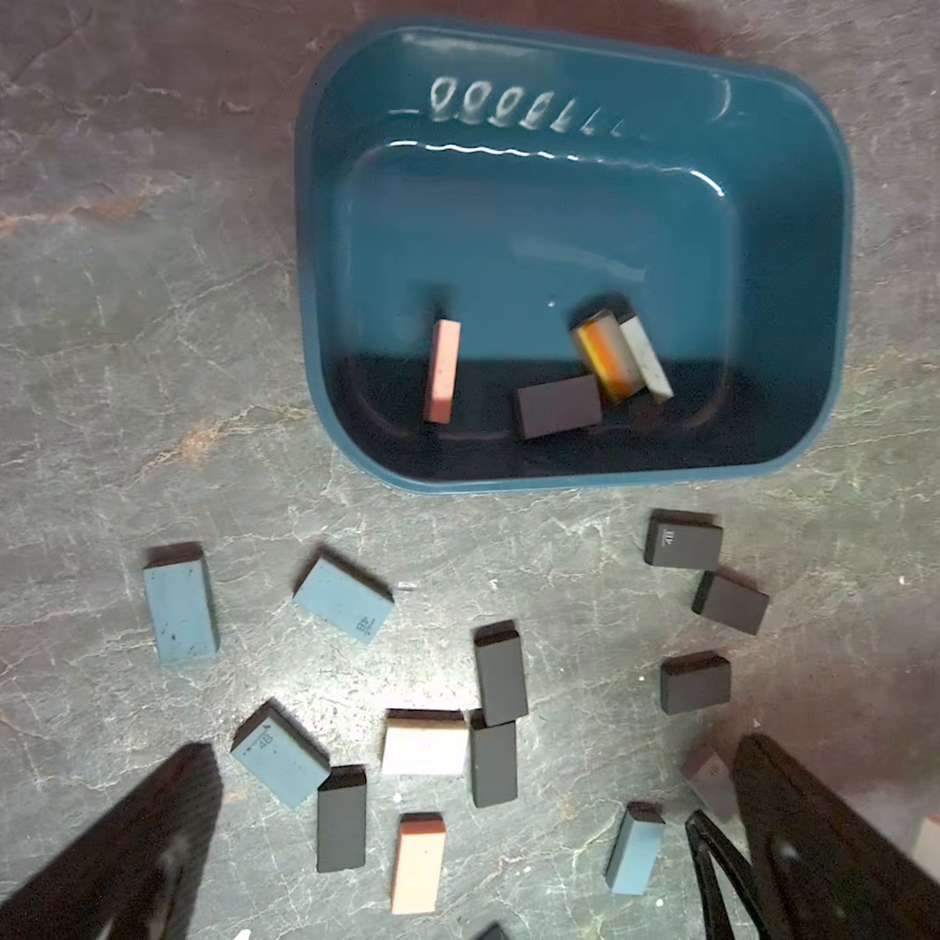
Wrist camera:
To find the pale blue eraser seen at column 175, row 582 in the image after spotting the orange eraser seen at column 446, row 330, should I look right or left?
(A) left (B) right
=> A
Suppose the orange eraser seen at column 446, row 330 got nudged directly toward the pale blue eraser seen at column 175, row 582. Would it move to the right or left in the image?
(A) left (B) right
=> A
If objects were handed over in order from the top of the image to the bottom, which of the pale blue eraser seen at column 175, row 582 or the grey-blue eraser seen at column 640, row 836 would be handed over last?
(A) the grey-blue eraser (B) the pale blue eraser
=> A
Turned upside down by a half turn, would the image show the grey-blue eraser seen at column 640, row 836 in its right half?
(A) no (B) yes
=> A
